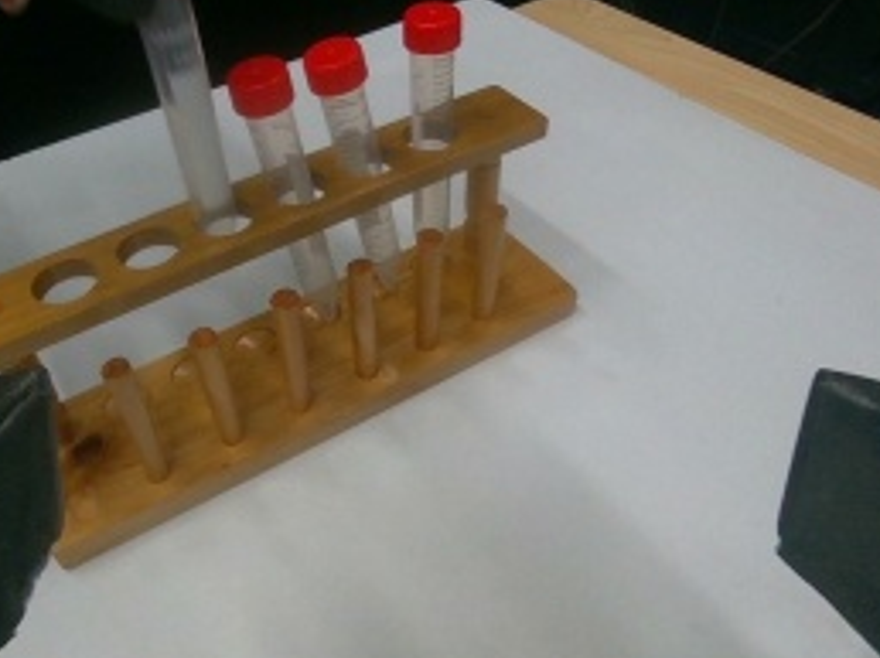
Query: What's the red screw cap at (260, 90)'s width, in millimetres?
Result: That'd be about 20 millimetres.
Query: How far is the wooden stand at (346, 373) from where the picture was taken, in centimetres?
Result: Looks like 30.5 centimetres.
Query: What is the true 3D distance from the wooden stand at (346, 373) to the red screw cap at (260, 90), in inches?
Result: Somewhere around 4.7 inches.
